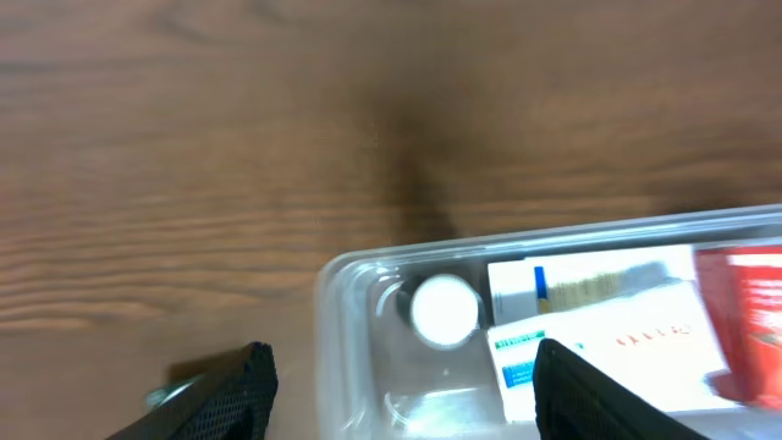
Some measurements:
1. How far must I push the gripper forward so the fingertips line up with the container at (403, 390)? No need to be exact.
About 13 centimetres along the axis.
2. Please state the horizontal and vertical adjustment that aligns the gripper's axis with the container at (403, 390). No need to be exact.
Move 1 centimetre to the right and 16 centimetres down.
